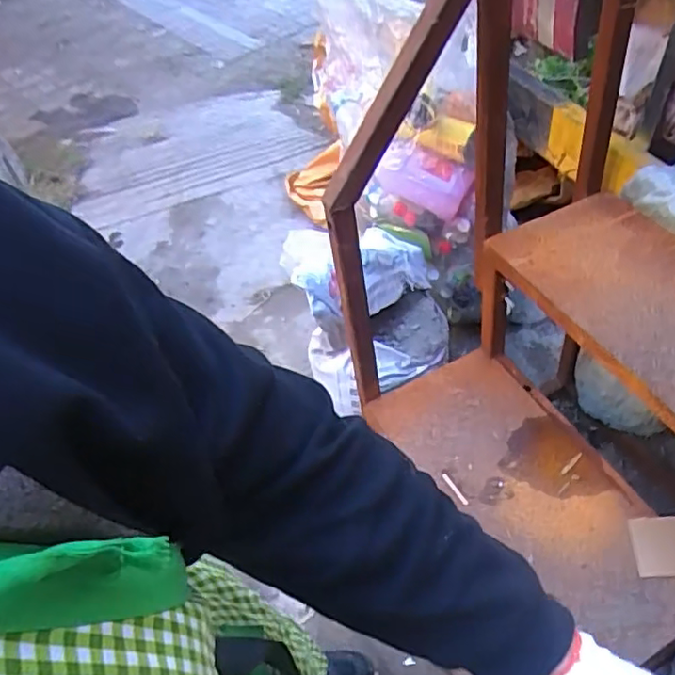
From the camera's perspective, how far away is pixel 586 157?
4.058ft

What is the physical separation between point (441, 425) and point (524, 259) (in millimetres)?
372

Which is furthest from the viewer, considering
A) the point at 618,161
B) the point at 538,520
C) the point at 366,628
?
the point at 618,161

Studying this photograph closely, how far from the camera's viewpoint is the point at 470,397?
1.299 metres

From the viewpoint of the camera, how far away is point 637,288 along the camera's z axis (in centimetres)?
103.4

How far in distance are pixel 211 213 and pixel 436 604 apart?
250.4cm

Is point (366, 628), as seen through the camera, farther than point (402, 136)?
No

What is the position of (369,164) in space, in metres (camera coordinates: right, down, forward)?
(0.061, -0.257, 0.979)

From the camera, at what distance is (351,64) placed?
1530mm

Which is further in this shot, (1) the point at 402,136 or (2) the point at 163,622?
(1) the point at 402,136

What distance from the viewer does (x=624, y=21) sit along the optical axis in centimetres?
100.0

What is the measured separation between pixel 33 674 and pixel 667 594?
3.514 feet

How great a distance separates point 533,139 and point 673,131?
396 mm

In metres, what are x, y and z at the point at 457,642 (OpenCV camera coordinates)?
(0.074, 0.184, 0.351)

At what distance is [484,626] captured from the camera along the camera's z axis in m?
0.342

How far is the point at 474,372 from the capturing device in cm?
135.3

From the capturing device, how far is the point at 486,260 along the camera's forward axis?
3.985 ft

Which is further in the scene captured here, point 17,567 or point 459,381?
point 459,381

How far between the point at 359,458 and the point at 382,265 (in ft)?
3.637

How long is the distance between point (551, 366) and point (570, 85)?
1328 millimetres

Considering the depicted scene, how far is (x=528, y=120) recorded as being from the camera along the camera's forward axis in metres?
1.440

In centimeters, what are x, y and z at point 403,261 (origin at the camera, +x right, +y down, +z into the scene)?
(16.6, -16.7, 143.7)

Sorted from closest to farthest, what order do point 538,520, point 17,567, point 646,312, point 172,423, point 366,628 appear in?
1. point 17,567
2. point 172,423
3. point 366,628
4. point 646,312
5. point 538,520
